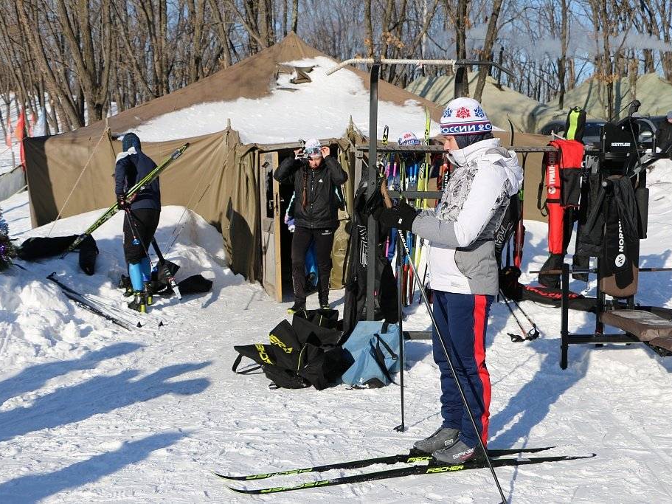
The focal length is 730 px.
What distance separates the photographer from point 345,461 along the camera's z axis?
390 centimetres

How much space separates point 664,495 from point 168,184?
959 centimetres

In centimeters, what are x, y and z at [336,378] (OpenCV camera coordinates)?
(0, 94, 538)

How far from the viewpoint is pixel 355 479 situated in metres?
3.59

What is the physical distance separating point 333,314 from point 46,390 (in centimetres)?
239

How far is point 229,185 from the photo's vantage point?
423 inches

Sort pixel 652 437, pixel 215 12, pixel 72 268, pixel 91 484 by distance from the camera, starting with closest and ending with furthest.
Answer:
pixel 91 484
pixel 652 437
pixel 72 268
pixel 215 12

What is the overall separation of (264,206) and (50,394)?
186 inches

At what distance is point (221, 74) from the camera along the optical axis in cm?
1364

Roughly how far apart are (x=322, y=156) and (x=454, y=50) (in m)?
21.9

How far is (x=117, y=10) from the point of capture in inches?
874

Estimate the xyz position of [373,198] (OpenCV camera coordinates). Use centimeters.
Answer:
(20, -29, 395)

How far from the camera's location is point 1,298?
6732mm

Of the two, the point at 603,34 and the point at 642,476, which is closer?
the point at 642,476

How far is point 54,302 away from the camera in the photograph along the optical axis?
7.11m

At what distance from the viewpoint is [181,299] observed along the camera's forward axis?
869 cm

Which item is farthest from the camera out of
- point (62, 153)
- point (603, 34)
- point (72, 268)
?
point (603, 34)

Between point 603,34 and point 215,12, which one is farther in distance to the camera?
point 603,34

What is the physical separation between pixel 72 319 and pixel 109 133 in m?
5.76

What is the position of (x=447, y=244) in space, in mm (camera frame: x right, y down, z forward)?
(533, -35, 3492)

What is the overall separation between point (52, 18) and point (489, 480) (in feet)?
80.0

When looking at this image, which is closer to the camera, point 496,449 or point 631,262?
point 496,449

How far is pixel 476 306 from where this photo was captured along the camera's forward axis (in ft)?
11.8
